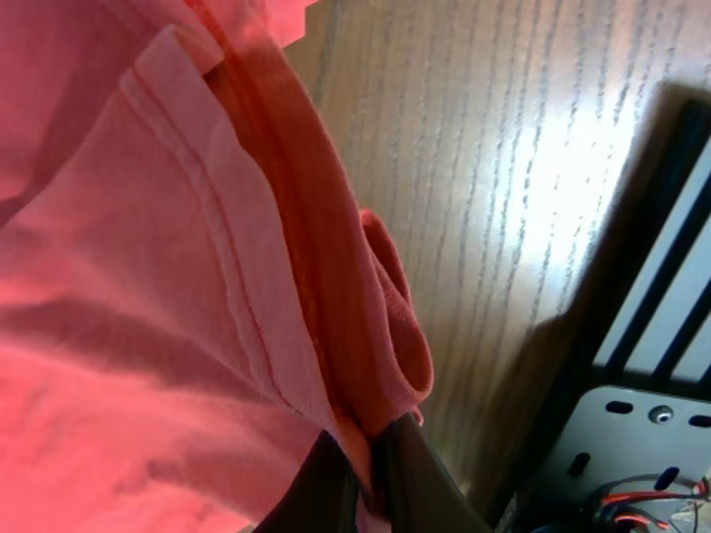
Is the point at column 171, row 370 farther from the camera than the point at column 70, row 135? (Y/N)

Y

Quick one: the point at column 523, row 422 or the point at column 568, row 259, which is farther out from the camera? Use a full sentence.

Between the point at column 523, row 422 and the point at column 568, row 259, the one that lies farther from the camera is the point at column 523, row 422.

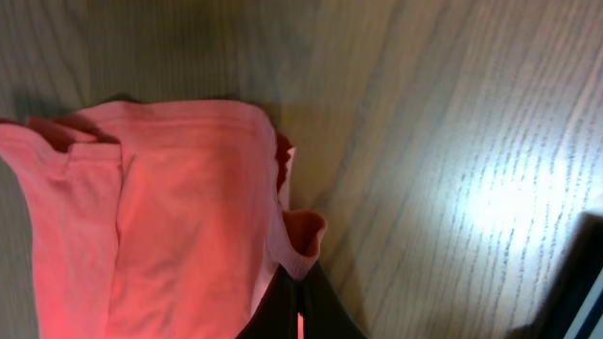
Is the point at column 86, row 285 farther from the camera than the point at column 120, row 117? (Y/N)

Y

